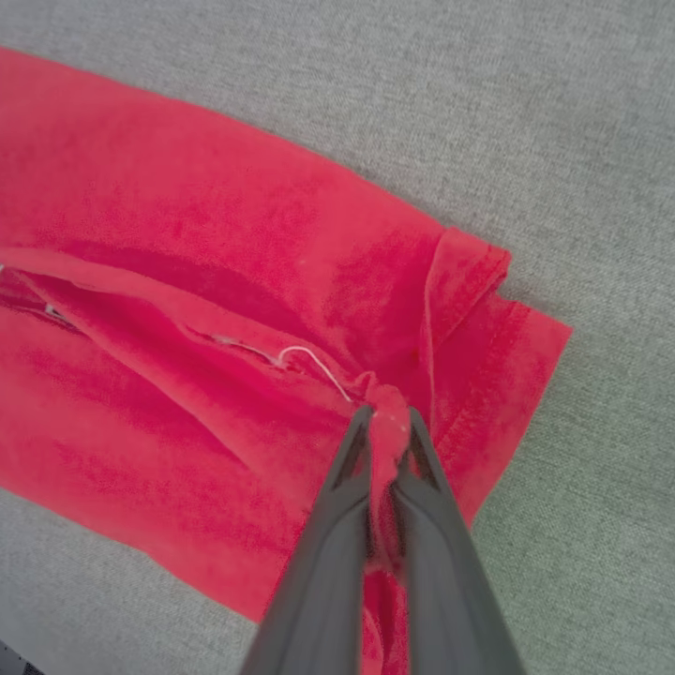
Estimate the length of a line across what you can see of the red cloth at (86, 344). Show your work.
Physical size ≈ 15.1 cm
Opposite edges: (11, 489), (207, 111)
Size in pixels = √((207 - 11)² + (489 - 111)²) = 426 px
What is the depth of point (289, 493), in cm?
13.4
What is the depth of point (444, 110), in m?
0.143
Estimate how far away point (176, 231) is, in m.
0.149
